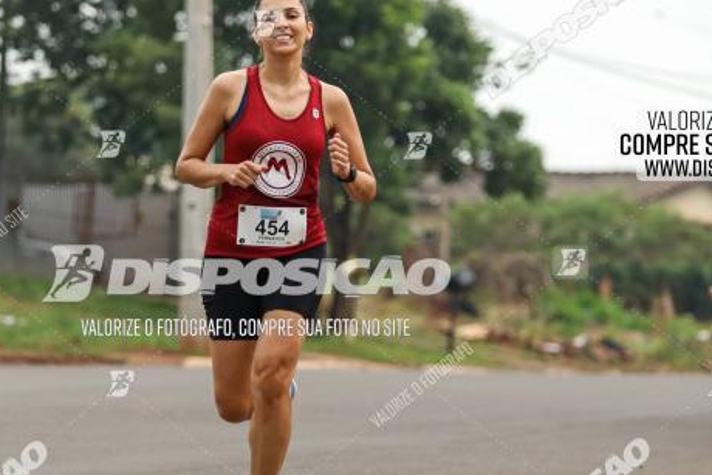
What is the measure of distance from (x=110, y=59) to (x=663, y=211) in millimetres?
20569

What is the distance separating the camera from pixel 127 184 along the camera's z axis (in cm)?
3357

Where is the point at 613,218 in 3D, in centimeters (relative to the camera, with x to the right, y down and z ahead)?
(714, -51, 4967)

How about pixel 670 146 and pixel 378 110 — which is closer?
pixel 670 146

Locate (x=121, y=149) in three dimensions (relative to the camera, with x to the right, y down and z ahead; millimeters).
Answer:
(-4373, -1649, 32997)

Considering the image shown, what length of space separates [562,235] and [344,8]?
64.8ft

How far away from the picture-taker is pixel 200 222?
24494 mm

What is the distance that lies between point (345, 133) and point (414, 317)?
30930 mm

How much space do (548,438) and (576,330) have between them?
2654 centimetres

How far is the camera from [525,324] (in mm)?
39671

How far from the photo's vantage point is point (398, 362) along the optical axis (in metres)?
30.1

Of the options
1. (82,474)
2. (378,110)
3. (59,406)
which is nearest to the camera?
(82,474)

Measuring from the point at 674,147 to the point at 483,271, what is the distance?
23.7 metres

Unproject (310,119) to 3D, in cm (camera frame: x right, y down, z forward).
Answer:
(-19, -49, 741)

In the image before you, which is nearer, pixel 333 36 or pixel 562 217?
pixel 333 36

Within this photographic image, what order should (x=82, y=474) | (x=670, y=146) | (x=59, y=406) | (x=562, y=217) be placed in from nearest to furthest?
(x=82, y=474), (x=59, y=406), (x=670, y=146), (x=562, y=217)

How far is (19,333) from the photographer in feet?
82.7

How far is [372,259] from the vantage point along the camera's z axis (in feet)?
142

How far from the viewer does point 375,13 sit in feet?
104

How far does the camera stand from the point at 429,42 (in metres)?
34.7

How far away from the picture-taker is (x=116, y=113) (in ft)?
110

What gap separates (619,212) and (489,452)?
123ft

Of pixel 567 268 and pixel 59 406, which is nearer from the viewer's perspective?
pixel 59 406
